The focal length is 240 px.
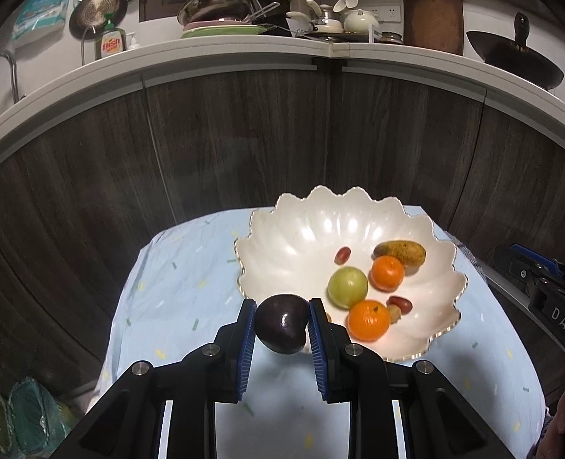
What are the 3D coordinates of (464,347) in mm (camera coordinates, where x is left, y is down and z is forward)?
(-231, 144, 205)

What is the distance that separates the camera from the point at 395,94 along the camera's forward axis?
41.0cm

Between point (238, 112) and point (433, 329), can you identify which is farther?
point (238, 112)

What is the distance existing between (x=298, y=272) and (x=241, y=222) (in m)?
0.158

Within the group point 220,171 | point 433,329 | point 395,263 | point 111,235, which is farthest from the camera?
point 220,171

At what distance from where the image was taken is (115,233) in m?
0.384

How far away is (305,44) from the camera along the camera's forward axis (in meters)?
0.412

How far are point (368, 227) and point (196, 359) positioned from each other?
1.137 ft

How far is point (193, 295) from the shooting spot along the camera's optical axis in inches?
11.51

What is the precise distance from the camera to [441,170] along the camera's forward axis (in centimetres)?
40.4

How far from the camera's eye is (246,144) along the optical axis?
19.29 inches

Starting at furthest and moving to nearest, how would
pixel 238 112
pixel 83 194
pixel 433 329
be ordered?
pixel 238 112, pixel 83 194, pixel 433 329

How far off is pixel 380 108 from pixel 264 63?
10.74 inches

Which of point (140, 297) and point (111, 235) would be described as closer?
point (140, 297)

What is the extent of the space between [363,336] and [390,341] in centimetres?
3.7

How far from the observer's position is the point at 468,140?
325 millimetres

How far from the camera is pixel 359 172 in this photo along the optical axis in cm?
59.5

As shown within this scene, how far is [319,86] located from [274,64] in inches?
5.89

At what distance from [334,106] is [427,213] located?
0.359 m

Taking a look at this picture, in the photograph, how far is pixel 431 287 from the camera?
0.860 feet

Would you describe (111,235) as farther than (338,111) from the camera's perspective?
No

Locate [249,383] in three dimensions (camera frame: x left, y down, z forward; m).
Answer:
(0.034, 0.157, 0.204)

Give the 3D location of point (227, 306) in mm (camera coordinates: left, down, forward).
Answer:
(69, 96, 280)
